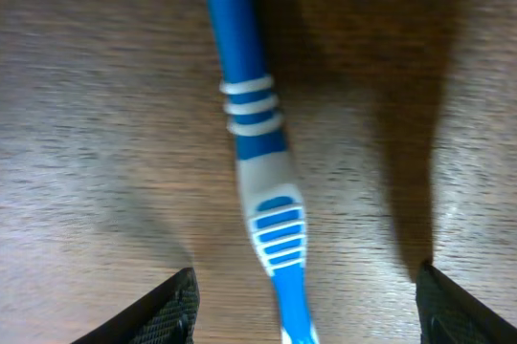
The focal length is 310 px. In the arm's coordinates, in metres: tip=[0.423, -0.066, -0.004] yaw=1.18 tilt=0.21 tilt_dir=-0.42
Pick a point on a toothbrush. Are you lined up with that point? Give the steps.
Toothbrush: pixel (270, 196)
Going straight down, the gripper lands at: (298, 284)
Gap right in the picture ≈ -0.006 m
Gap up in the picture ≈ 0.043 m
Picture right, in the arm's axes = (cos(yaw), sin(yaw)) = (cos(1.18), sin(1.18)) = (0.381, 0.925)
Picture up, in the arm's axes = (-sin(yaw), cos(yaw)) = (-0.925, 0.381)
Move = gap right × picture right + gap up × picture up = -0.006 × (0.381, 0.925) + 0.043 × (-0.925, 0.381) = (-0.042, 0.011) m
Target = tip + move = (0.423, -0.066) + (-0.042, 0.011) = (0.381, -0.055) m
Length of the move = √((-0.042)² + 0.011²) = 0.043 m
Lined up (within 0.02 m)? 0.043 ≥ 0.02, so no
